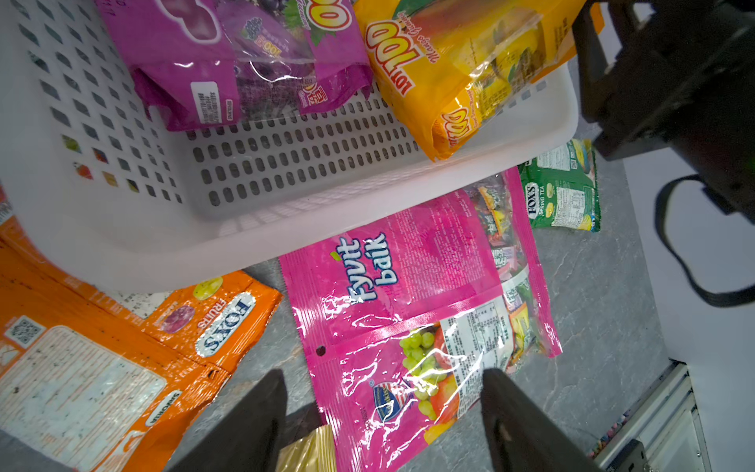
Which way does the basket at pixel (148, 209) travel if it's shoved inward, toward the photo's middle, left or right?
Right.
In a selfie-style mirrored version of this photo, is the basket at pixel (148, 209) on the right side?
Yes.
